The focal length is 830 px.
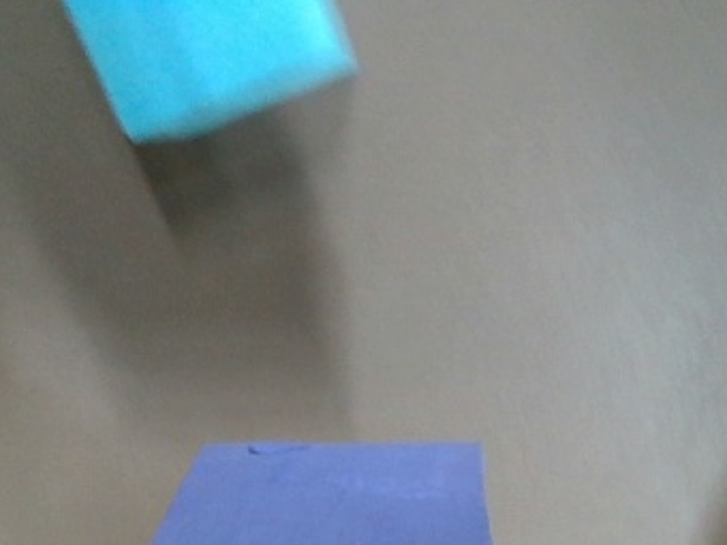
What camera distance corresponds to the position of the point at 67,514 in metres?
0.30

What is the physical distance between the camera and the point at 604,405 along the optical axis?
280 millimetres

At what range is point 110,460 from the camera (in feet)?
0.96

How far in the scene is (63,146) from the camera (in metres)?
0.28

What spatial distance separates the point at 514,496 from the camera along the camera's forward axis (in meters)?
0.29

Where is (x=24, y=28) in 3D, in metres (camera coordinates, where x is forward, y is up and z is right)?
(0.269, 0.075, -0.106)

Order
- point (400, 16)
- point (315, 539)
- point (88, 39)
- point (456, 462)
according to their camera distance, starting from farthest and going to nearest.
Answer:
point (400, 16)
point (88, 39)
point (456, 462)
point (315, 539)

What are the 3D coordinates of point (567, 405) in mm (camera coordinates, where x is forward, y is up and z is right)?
(280, -46, 70)

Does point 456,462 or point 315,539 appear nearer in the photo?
point 315,539

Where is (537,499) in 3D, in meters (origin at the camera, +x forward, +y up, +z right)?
(0.287, -0.081, 0.062)

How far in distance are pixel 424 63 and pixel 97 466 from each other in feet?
0.59

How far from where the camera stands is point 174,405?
0.29m

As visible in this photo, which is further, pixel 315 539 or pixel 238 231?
pixel 238 231

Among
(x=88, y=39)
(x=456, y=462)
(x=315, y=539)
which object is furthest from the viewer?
(x=88, y=39)

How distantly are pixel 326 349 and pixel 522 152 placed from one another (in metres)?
0.09

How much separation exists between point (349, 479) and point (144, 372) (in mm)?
142

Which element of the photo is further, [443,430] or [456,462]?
[443,430]

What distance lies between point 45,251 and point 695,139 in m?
0.21

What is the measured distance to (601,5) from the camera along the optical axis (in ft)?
0.84

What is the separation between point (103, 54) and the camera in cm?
21.1

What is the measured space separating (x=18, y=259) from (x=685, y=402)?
0.761ft

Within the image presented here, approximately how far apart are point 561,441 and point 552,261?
6.3 cm

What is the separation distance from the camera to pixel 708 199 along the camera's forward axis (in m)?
0.27
